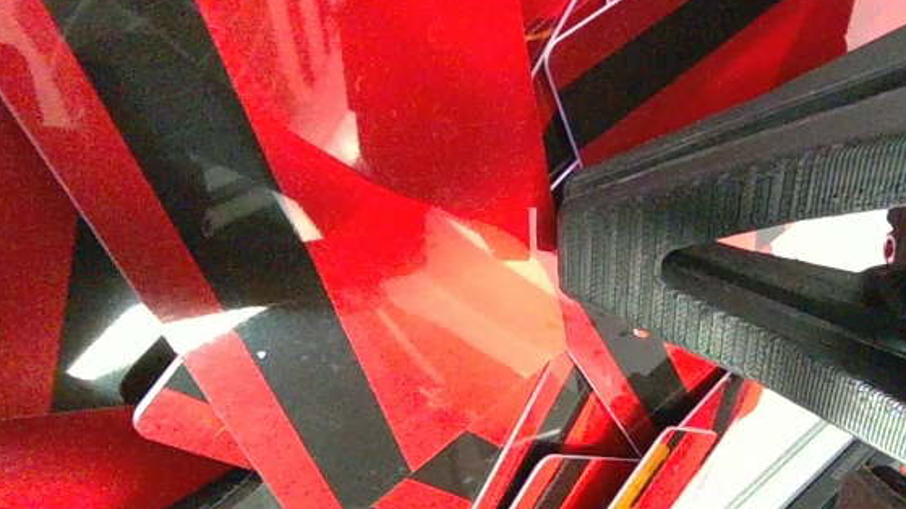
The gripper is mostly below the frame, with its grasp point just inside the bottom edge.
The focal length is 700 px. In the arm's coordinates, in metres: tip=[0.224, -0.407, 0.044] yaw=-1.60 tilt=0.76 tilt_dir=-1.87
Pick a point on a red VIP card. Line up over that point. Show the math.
Red VIP card: at (303, 218)
Where the gripper would land: (458, 400)
Gap right in the picture ≈ -0.016 m
Gap up in the picture ≈ 0.040 m
Picture right, in the arm's axes = (cos(yaw), sin(yaw)) = (cos(-1.60), sin(-1.60)) = (-0.029, -1.000)
Picture up, in the arm's axes = (-sin(yaw), cos(yaw)) = (1.000, -0.029)
Move = gap right × picture right + gap up × picture up = -0.016 × (-0.029, -1.000) + 0.040 × (1.000, -0.029) = (0.040, 0.015) m
New position = tip + move = (0.224, -0.407) + (0.040, 0.015) = (0.264, -0.392) m
Distance to move = √(0.040² + 0.015²) = 0.043 m
Lined up already (within 0.02 m)? 0.043 ≥ 0.02, so no
